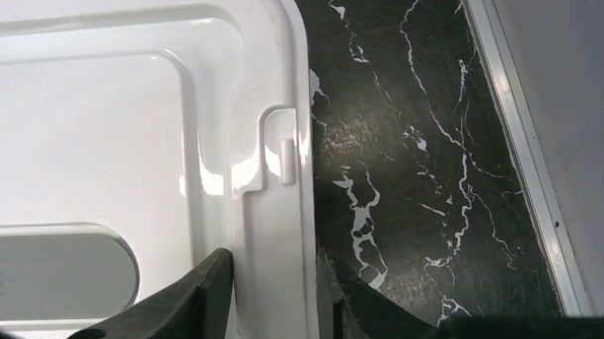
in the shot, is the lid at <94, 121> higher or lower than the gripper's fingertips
The lid at <94, 121> is higher in the shot.
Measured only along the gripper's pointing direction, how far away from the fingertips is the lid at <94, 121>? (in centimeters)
Close to 3.5 centimeters.
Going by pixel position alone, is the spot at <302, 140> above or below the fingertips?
The spot at <302, 140> appears above the fingertips in the picture.
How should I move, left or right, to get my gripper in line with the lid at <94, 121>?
For the lid at <94, 121>, it's left.
